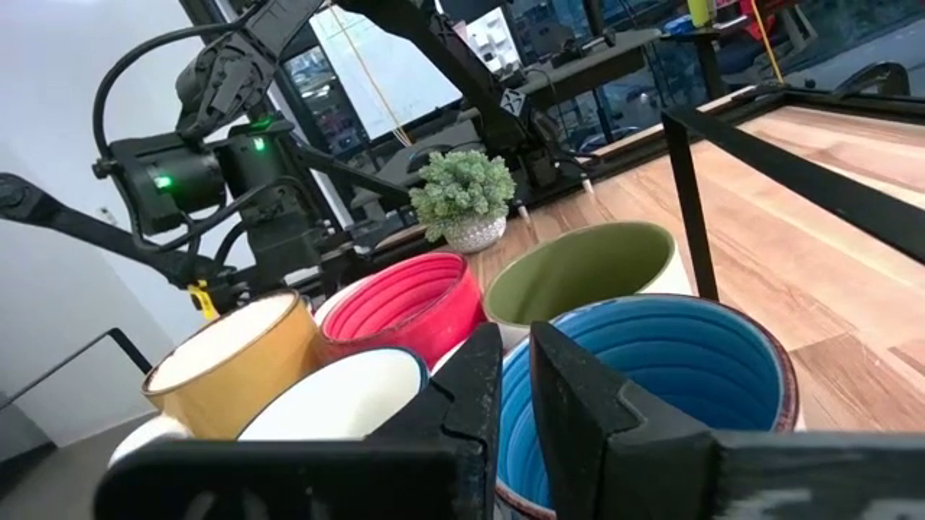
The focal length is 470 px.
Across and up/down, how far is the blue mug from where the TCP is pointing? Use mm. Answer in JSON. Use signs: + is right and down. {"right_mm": 58, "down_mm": 22}
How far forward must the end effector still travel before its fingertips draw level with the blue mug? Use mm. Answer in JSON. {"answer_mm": 34}
